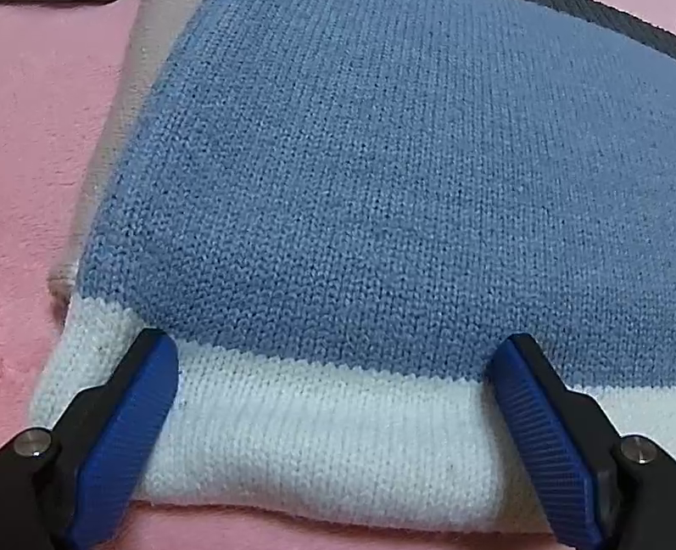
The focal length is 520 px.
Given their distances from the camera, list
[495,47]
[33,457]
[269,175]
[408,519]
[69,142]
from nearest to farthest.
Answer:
1. [33,457]
2. [408,519]
3. [269,175]
4. [69,142]
5. [495,47]

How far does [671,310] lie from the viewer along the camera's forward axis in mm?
122

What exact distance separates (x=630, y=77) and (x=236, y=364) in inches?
7.30

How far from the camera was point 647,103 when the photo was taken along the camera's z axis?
0.562ft

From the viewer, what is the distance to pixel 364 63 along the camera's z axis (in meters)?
0.149

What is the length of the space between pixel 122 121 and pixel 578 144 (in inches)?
5.41

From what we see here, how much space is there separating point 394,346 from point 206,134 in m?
0.067

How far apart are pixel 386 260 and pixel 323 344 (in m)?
0.023

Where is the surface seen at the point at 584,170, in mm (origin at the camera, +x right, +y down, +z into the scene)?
(75, -30, 143)

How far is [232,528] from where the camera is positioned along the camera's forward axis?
0.326 feet

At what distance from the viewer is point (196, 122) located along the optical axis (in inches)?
4.79

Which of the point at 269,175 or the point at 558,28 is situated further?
the point at 558,28

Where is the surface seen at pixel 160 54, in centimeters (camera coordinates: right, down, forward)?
(-5.5, -6.7, 14.4)

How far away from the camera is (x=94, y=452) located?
7.2cm

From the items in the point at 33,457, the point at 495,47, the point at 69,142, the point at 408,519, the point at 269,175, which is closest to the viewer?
the point at 33,457

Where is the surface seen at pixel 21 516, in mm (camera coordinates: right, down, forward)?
(-42, 35, 57)

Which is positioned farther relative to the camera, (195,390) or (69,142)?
(69,142)

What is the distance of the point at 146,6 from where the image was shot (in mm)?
159

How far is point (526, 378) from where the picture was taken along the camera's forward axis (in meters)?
0.096

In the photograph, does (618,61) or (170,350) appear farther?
(618,61)

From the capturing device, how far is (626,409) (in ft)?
0.372

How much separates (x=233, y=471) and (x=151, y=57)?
0.398ft

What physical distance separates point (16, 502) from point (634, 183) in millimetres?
174
